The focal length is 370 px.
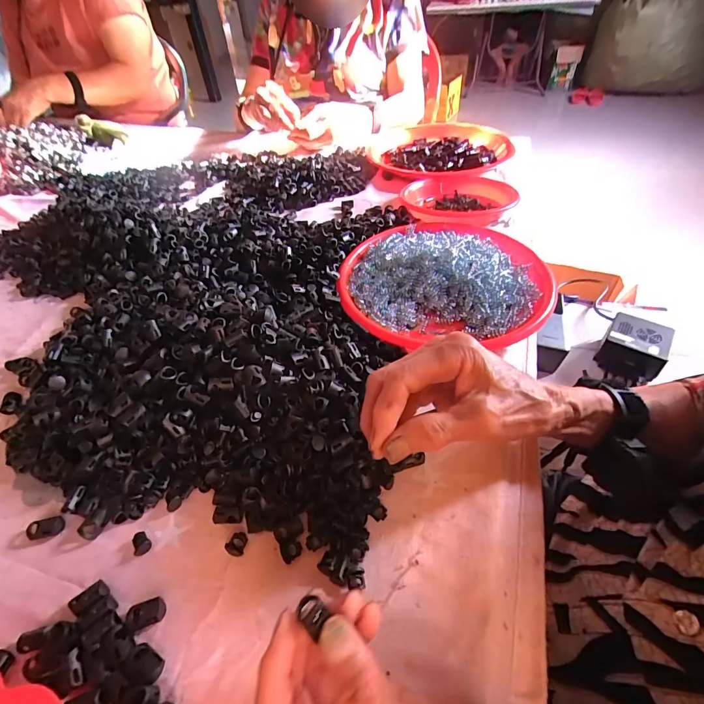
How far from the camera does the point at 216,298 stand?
1.165 feet

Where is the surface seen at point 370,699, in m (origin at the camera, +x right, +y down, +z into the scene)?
(0.007, 0.140, 0.150)

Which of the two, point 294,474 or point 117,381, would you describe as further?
point 117,381

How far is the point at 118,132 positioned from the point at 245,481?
3.071 feet

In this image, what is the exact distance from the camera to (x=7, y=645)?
22.7 cm

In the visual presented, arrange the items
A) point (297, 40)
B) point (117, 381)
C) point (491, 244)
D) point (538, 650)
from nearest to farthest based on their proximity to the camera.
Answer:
point (538, 650)
point (117, 381)
point (491, 244)
point (297, 40)

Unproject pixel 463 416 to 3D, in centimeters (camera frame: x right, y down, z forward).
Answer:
(6.5, 3.7, 21.7)

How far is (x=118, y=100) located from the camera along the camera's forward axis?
1.056 metres

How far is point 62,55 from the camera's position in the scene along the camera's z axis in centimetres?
104.3

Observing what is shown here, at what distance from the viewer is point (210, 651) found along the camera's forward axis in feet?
0.719

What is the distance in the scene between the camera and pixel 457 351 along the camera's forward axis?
225 millimetres

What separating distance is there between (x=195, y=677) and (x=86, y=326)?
1.044ft

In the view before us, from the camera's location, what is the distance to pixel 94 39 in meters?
0.981

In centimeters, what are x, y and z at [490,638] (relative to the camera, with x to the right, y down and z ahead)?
(8.0, 16.6, 21.6)

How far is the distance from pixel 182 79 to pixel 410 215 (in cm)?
119.9

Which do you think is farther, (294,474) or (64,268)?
(64,268)

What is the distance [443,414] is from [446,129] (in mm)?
724

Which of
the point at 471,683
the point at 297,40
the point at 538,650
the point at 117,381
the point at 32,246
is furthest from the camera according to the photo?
the point at 297,40

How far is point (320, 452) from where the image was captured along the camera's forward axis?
10.96 inches

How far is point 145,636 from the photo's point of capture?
22.6cm

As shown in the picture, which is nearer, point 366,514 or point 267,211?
point 366,514

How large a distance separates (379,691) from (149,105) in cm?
142.8

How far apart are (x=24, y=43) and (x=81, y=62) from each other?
0.677 ft
